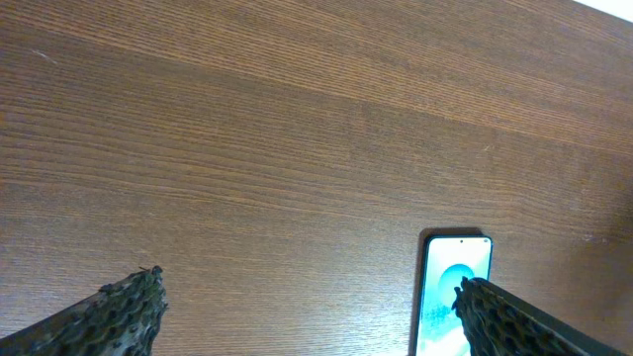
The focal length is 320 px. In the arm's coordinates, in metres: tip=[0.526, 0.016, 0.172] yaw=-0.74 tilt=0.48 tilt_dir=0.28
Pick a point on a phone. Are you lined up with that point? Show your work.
Phone: at (458, 255)
Where the gripper would land: (259, 208)
Offset right in the image ≈ 0.194 m
Offset up in the image ≈ -0.052 m
Image right, in the arm's axes = (cos(yaw), sin(yaw)) = (cos(-0.74), sin(-0.74)) = (0.738, -0.674)
Image up, in the arm's axes = (-sin(yaw), cos(yaw)) = (0.674, 0.738)
Move = offset right × image right + offset up × image up = 0.194 × (0.738, -0.674) + (-0.052) × (0.674, 0.738) = (0.108, -0.169) m
Goal = tip + move = (0.526, 0.016) + (0.108, -0.169) = (0.634, -0.153) m
Distance to move = √(0.108² + (-0.169)²) = 0.201 m
Lined up (within 0.02 m)? 0.201 ≥ 0.02, so no
